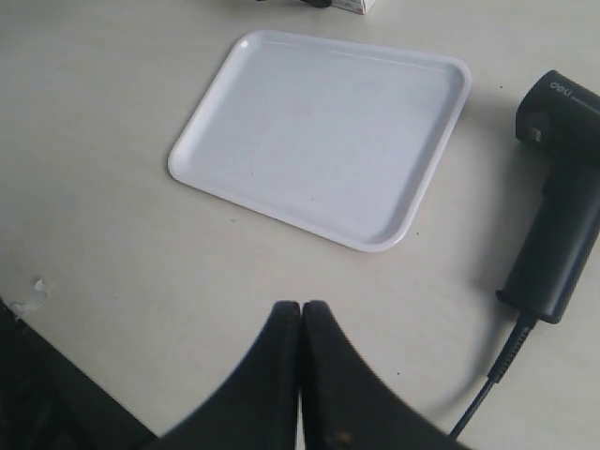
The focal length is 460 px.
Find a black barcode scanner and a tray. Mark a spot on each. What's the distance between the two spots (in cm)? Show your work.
Black barcode scanner: pixel (559, 112), depth: about 30.2 cm
Tray: pixel (322, 135), depth: about 43.8 cm
Offset across the image: about 14.7 cm
Depth offset = 43.8 - 30.2 = 13.6 cm
Total distance = sqrt(offset across the image^2 + depth offset^2) = sqrt(14.7^2 + 13.6^2) = 20.0 cm
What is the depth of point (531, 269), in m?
0.30
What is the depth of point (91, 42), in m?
0.62
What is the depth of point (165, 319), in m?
0.42
